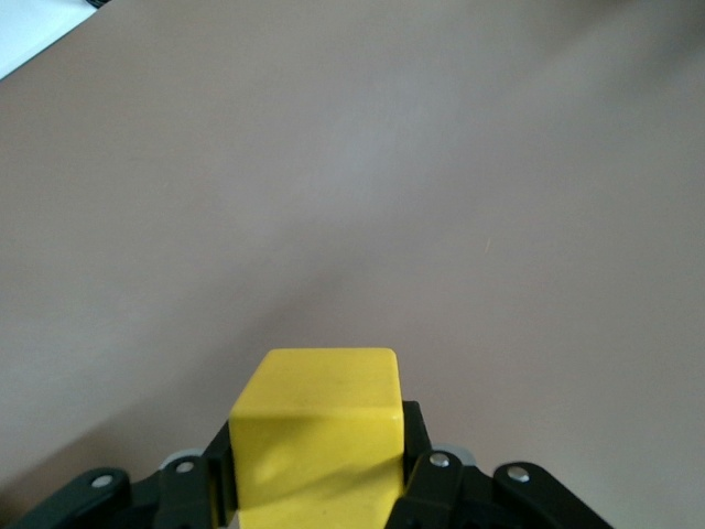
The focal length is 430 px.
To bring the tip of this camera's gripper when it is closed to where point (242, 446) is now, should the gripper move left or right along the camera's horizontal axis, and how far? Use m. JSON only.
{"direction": "left", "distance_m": 0.021}

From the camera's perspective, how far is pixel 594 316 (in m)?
0.520

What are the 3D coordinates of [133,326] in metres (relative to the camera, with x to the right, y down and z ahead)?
(-0.256, 0.070, 0.490)

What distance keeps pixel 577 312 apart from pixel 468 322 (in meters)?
0.136

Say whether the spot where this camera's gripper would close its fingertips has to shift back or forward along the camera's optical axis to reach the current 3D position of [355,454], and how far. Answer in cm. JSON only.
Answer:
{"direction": "back", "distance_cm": 4.5}

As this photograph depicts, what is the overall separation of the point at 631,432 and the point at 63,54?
2.633ft

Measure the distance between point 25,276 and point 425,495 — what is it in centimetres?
54.1

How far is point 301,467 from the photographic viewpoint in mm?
120

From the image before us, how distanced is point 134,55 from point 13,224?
228 millimetres

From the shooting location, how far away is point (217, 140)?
1.524 feet

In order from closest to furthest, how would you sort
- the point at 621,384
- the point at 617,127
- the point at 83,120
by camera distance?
the point at 83,120 → the point at 617,127 → the point at 621,384

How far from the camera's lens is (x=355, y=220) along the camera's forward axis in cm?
48.6

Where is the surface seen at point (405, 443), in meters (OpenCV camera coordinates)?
(0.015, 0.053, 0.126)

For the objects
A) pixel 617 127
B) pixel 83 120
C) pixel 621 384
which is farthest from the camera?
pixel 621 384

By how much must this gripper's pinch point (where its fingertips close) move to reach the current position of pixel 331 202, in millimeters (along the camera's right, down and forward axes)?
(-17, -132, 318)

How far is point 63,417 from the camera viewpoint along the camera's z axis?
0.501m

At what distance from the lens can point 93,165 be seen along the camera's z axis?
1.511ft

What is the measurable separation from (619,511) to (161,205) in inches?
27.53

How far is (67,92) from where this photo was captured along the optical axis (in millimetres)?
448

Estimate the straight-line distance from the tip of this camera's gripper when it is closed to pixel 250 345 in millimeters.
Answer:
357

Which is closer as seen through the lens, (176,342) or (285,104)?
(285,104)

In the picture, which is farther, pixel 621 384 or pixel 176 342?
pixel 621 384

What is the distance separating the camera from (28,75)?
44.3 cm

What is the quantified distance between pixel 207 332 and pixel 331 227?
0.189 m

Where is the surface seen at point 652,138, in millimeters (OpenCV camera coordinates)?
(346, -149, 491)

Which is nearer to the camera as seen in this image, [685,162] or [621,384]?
[685,162]

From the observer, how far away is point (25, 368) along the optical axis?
1.606 feet
